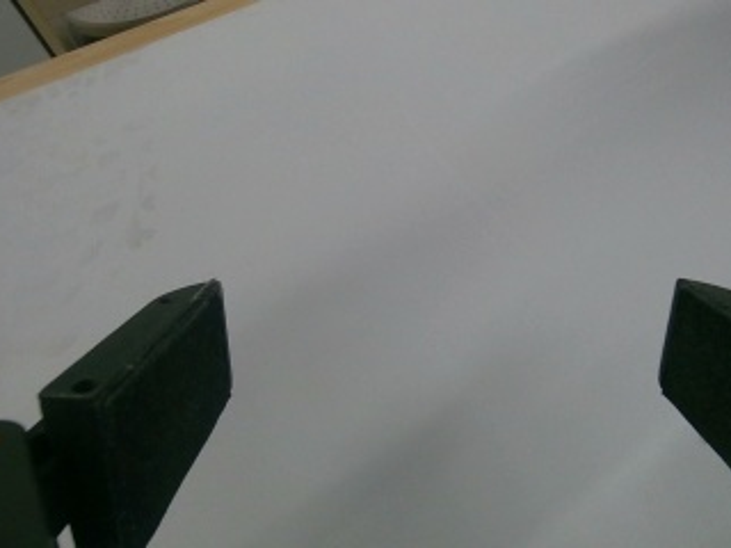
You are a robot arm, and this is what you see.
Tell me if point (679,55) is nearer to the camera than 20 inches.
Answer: Yes
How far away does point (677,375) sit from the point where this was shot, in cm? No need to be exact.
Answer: Approx. 9 centimeters
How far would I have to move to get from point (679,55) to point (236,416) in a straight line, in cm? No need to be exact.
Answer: Approx. 28 centimeters
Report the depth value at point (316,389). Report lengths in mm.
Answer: Approx. 168 millimeters
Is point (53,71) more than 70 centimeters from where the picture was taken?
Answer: No
